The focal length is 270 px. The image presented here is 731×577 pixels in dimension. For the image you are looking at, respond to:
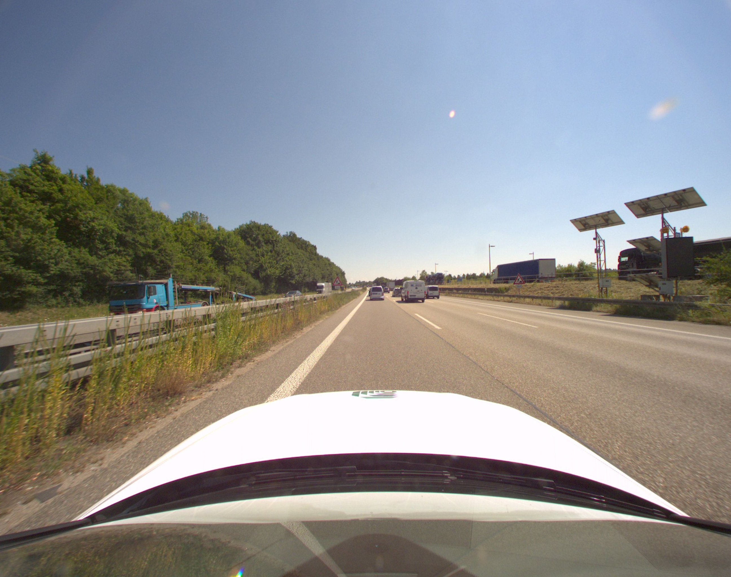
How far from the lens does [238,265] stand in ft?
185

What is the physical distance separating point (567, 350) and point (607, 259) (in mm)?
17524

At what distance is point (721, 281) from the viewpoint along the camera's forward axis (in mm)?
14443

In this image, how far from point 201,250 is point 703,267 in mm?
57396

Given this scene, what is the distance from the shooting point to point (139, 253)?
3068 cm

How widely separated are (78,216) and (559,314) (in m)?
40.2

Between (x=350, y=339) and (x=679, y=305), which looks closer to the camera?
(x=350, y=339)

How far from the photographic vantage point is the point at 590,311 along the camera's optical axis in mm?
16220

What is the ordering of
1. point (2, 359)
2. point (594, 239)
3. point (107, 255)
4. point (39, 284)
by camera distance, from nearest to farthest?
point (2, 359), point (594, 239), point (39, 284), point (107, 255)

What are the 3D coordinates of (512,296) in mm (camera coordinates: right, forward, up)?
(13963, 26996, -933)

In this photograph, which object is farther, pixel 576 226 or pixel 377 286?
pixel 377 286

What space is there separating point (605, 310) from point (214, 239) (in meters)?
58.4

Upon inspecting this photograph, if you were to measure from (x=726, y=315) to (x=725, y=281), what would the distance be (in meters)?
7.02

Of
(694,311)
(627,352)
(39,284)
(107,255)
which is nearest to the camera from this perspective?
(627,352)

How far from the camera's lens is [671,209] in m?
14.9

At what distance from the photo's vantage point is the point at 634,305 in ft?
46.7

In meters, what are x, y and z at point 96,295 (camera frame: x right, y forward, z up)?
(-26.47, 26.35, -0.78)

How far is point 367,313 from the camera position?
16677 mm

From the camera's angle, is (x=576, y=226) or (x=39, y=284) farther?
(x=39, y=284)

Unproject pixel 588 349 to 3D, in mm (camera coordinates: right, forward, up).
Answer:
(5266, 6611, -1497)

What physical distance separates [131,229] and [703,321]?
152 feet

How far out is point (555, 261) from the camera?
136 ft

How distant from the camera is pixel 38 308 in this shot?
22059mm
